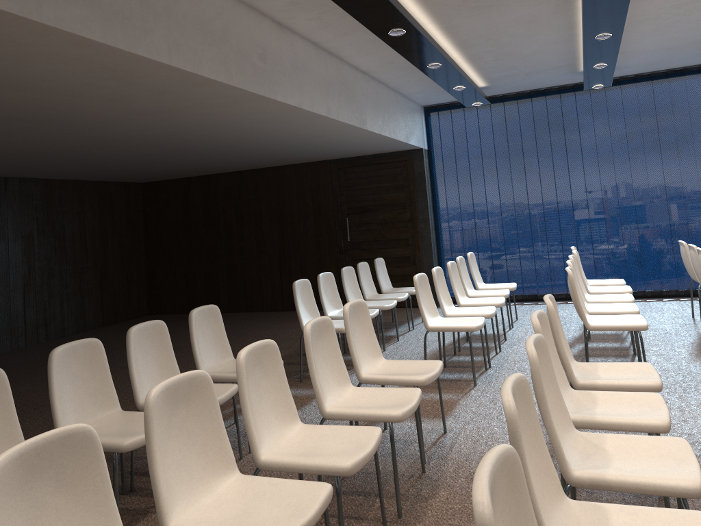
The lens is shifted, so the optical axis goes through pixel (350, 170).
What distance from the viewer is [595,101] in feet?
28.5

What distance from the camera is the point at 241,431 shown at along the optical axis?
425 centimetres

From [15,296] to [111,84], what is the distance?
19.9 ft

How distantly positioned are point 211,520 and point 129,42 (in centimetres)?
245

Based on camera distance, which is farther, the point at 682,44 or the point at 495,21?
the point at 682,44

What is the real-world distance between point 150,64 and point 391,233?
6394 millimetres

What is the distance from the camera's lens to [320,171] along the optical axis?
9.98 m

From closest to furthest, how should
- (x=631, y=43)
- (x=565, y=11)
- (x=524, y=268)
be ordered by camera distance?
(x=565, y=11) < (x=631, y=43) < (x=524, y=268)

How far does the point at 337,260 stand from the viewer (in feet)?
32.2

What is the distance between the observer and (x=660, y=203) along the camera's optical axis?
27.4 feet

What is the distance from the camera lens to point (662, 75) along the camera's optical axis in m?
8.41

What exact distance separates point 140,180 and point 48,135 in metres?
5.23

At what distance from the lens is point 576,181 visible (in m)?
8.74

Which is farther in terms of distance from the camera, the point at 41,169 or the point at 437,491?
the point at 41,169

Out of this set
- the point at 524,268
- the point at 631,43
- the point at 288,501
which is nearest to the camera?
the point at 288,501

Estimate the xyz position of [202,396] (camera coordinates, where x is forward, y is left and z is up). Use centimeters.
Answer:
(233, 58, -88)

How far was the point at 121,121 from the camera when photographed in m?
5.31

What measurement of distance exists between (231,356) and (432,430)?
153 centimetres

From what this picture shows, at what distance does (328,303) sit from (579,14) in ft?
12.4

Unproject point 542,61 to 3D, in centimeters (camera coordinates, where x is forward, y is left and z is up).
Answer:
(731, -234, 132)

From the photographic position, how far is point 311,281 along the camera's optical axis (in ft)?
32.6

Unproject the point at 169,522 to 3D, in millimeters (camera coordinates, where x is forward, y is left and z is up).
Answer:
(1968, 594, -1156)

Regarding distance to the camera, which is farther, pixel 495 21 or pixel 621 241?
pixel 621 241
